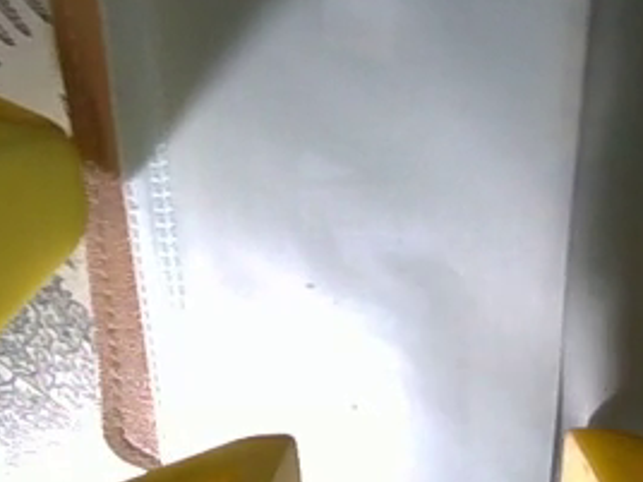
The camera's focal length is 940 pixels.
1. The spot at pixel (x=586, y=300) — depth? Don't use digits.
nine centimetres
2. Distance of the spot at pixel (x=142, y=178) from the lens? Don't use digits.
thirteen centimetres
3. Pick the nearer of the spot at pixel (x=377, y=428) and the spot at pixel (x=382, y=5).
the spot at pixel (x=382, y=5)
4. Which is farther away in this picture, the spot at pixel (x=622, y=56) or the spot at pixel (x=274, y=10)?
the spot at pixel (x=274, y=10)
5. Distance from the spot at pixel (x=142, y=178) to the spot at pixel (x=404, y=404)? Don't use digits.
five centimetres
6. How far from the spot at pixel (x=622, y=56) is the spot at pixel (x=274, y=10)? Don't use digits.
four centimetres
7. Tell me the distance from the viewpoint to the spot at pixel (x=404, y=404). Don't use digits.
twelve centimetres
